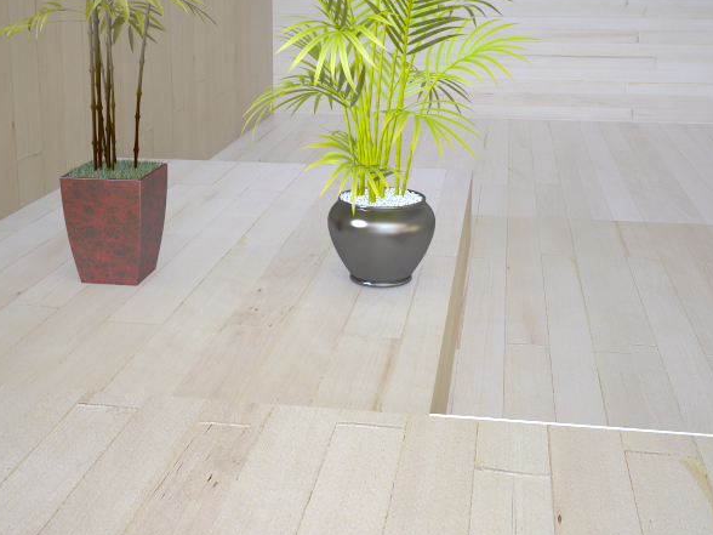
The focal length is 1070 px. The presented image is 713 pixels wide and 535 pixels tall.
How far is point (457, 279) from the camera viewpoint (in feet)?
9.56

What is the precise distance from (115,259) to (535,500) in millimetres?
1284

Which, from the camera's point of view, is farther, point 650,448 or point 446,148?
point 446,148

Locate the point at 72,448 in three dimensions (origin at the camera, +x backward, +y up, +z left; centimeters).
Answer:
(-177, -29, 46)

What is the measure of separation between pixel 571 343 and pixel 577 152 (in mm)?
2774

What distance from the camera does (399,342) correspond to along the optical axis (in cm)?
223

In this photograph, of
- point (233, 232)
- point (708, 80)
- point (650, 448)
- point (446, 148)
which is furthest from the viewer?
point (708, 80)

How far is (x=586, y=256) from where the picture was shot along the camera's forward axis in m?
3.76

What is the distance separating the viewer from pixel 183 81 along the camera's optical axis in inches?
191

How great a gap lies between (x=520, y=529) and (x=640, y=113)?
5282mm

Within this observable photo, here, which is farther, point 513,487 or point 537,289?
point 537,289

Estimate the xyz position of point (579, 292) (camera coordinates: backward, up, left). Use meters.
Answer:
(-3.38, -0.08, -0.69)

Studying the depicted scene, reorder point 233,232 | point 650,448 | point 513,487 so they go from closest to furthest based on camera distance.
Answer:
point 513,487
point 650,448
point 233,232

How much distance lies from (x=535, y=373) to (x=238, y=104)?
11.4ft

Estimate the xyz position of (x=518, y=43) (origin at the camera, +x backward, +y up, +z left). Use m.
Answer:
(-6.43, 1.36, -0.98)

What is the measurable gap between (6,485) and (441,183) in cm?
224

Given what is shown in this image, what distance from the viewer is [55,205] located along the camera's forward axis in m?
3.32

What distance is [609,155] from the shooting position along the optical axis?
5479 millimetres

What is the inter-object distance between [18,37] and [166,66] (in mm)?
1443

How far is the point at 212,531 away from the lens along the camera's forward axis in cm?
154

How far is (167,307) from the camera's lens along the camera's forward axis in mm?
2424

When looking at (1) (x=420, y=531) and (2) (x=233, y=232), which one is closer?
(1) (x=420, y=531)

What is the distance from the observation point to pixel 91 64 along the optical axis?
2.46 meters
